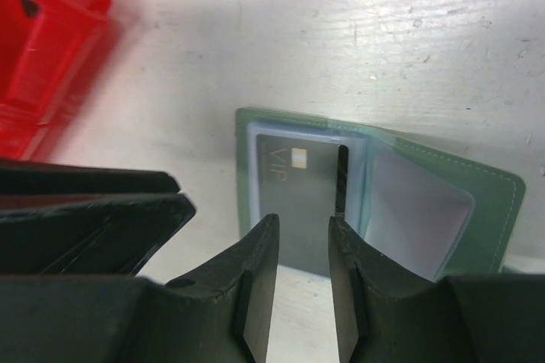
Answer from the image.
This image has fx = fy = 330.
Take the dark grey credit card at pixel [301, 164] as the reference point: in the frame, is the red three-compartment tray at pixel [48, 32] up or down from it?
Up
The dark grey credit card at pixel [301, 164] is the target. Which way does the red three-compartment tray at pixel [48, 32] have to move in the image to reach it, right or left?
Right
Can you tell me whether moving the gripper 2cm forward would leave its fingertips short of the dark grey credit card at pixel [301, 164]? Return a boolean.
True
